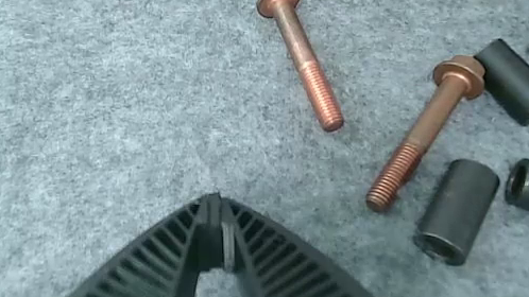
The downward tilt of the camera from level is 62 degrees.
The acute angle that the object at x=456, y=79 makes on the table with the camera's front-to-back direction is 27 degrees.
